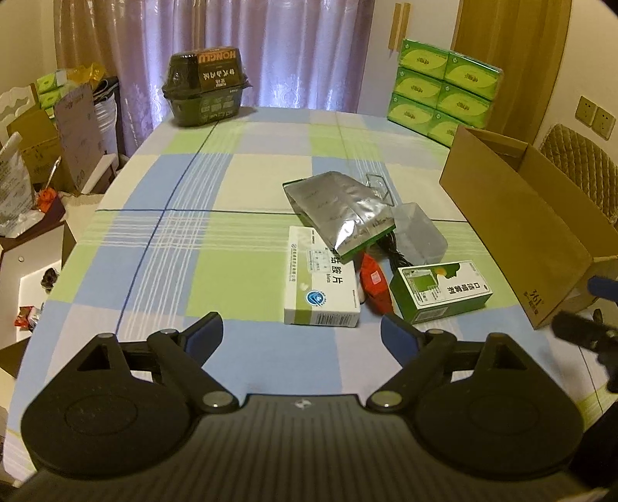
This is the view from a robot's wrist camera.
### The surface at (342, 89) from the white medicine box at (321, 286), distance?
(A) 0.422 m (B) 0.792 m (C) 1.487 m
(C) 1.487 m

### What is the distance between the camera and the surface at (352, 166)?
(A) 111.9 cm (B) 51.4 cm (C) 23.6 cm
(B) 51.4 cm

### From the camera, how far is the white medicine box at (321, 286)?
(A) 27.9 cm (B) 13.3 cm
(A) 27.9 cm

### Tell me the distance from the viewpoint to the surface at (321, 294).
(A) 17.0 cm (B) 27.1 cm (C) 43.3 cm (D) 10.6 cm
(B) 27.1 cm

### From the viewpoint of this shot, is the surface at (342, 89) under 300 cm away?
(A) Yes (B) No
(A) Yes

